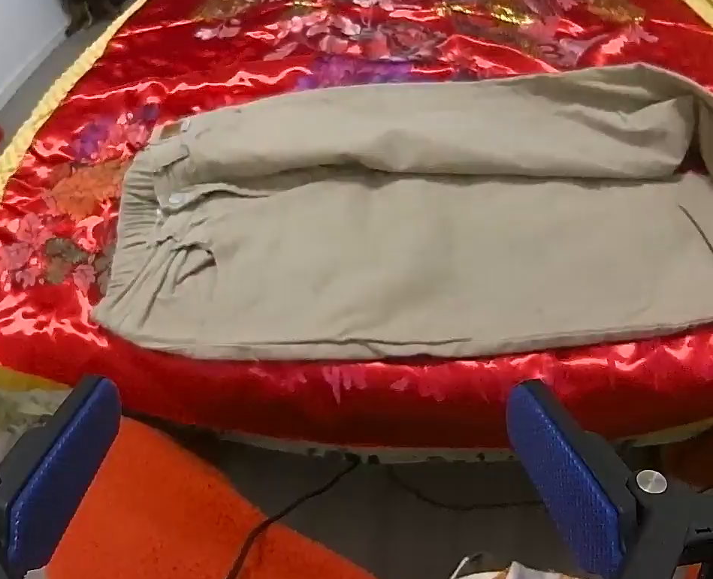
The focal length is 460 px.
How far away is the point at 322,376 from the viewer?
30.6cm

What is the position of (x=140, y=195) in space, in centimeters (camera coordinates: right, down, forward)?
(-20.9, -8.9, 40.7)

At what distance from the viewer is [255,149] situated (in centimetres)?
41.1

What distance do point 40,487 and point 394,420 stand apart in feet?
0.86

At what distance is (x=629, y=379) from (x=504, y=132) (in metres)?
0.27

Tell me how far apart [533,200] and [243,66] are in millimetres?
416

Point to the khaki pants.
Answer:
[428,233]

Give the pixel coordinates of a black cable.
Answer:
(257,533)

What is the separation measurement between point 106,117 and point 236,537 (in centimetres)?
56.2

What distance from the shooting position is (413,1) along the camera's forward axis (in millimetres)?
663

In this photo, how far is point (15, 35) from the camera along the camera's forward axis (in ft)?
5.31

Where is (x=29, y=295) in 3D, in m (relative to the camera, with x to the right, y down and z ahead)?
(-0.306, 0.012, 0.358)

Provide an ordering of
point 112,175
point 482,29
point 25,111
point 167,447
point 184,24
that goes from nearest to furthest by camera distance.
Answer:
point 167,447
point 112,175
point 482,29
point 184,24
point 25,111

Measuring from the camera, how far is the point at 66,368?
0.33 meters

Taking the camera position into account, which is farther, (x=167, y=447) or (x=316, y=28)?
(x=316, y=28)

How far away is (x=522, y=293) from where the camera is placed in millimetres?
338

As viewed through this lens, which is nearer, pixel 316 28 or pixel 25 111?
pixel 316 28

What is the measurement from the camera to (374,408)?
30.5cm

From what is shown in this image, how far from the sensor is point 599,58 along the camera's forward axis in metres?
0.55
